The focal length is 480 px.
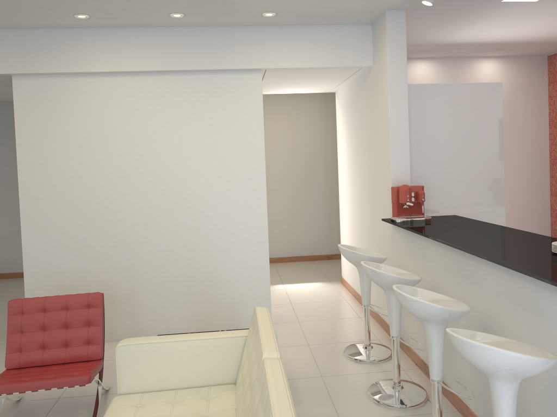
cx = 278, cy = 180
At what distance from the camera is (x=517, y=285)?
261 centimetres

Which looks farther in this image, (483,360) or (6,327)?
(6,327)

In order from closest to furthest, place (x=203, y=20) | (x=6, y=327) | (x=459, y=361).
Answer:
1. (x=459, y=361)
2. (x=203, y=20)
3. (x=6, y=327)

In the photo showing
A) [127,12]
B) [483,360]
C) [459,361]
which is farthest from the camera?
[127,12]

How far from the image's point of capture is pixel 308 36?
16.3ft

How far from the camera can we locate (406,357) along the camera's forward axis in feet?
14.1

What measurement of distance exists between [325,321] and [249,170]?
6.23ft

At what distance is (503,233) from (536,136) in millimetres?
4261

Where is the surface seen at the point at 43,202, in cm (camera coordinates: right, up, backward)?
(-237, -23, -486)

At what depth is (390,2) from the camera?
4.36m

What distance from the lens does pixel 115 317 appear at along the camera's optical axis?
4966 millimetres

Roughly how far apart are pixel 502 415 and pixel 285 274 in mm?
5643

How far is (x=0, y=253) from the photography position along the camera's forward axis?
8.14 metres

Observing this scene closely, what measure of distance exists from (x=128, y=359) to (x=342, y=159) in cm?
437

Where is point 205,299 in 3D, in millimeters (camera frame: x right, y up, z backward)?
(-767, -1259, -5047)

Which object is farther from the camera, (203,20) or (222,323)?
(222,323)

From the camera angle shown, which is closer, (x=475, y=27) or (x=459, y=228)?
(x=459, y=228)

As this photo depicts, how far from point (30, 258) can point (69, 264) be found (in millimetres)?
392

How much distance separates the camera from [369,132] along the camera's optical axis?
208 inches

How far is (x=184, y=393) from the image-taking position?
9.37 feet

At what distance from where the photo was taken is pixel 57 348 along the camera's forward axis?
12.0 ft

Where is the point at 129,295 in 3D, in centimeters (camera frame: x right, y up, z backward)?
(-154, -119, -497)

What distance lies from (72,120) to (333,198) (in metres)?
4.96
